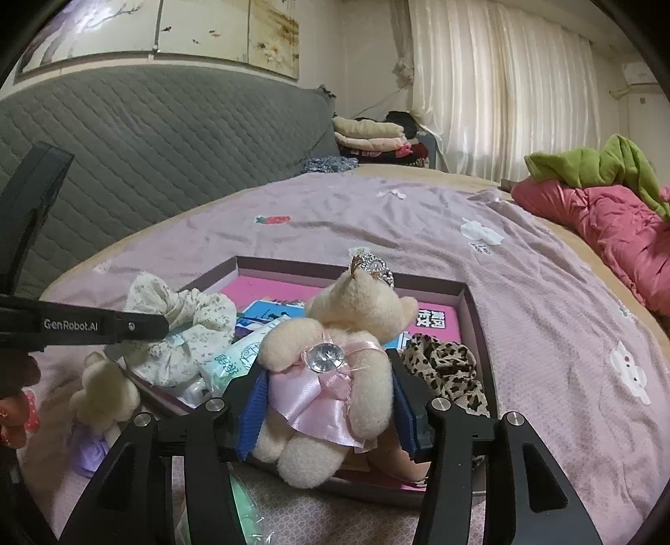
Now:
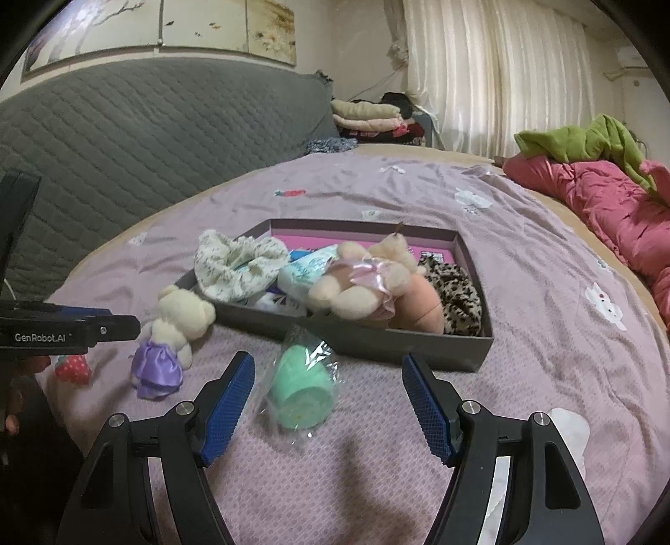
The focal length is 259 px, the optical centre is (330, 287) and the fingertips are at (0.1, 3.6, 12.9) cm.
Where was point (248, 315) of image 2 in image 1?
[173, 407]
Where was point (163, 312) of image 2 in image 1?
[86, 386]
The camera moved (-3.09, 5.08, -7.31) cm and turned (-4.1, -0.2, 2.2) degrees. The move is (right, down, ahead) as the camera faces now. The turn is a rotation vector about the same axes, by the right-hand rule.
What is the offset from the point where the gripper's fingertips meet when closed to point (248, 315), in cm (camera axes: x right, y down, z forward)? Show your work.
Same point in image 1: (173, 407)
Lens distortion: too large to triangulate
Depth by eye ≈ 20.7 cm
Right of the camera ≈ -6.9 cm
Down from the camera ≈ 2.4 cm
From the fingertips = (right, down, depth) - fingertips = (-6.9, 2.4, 20.7) - (0.1, 3.6, 12.9) = (-7.0, -1.2, 7.8) cm
Between the fingers? no
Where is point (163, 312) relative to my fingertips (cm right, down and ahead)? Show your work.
Same point in image 1: (86, 386)
Lens distortion: too large to triangulate
Depth by eye ≈ 19.9 cm
Right of the camera ≈ -15.1 cm
Down from the camera ≈ 2.3 cm
From the fingertips = (right, down, depth) - fingertips = (-15.1, 2.3, 19.9) - (0.1, 3.6, 12.9) = (-15.2, -1.3, 7.0) cm
Between the fingers? no
